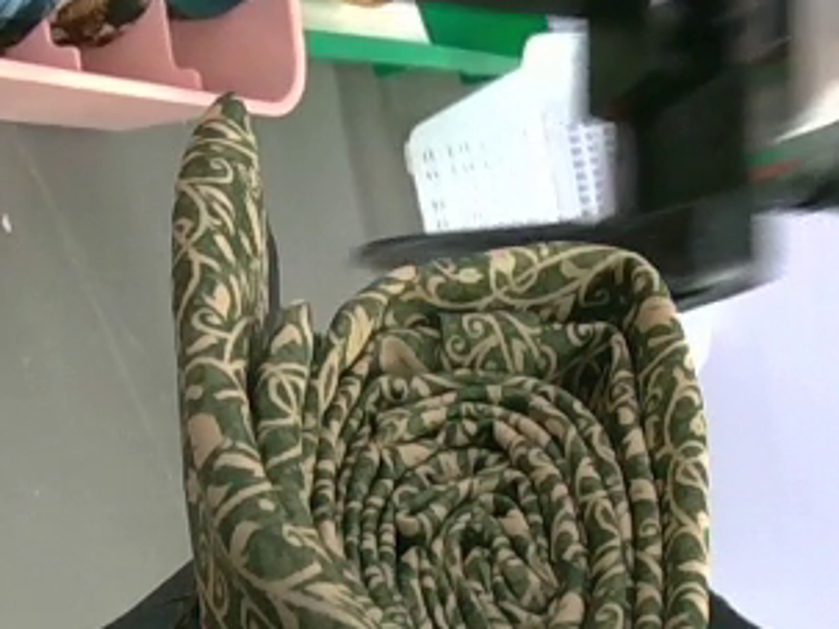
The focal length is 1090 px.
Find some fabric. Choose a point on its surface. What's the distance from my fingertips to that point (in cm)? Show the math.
Where the fingertips would meet: pixel (436, 554), depth ≈ 14.9 cm
Fabric: pixel (449, 489), depth ≈ 11.5 cm
Ahead = object depth - fingertip depth = 11.5 - 14.9 = -3.4 cm
Right of the fingertips ≈ 0.1 cm
Down from the fingertips ≈ -1.1 cm
Total distance = √(ahead² + right² + down²) = √((-3.4)² + 0.1² + (-1.1)²) = 3.6 cm
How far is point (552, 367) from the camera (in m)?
0.126
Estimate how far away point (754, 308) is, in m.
0.913
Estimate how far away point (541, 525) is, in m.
0.115
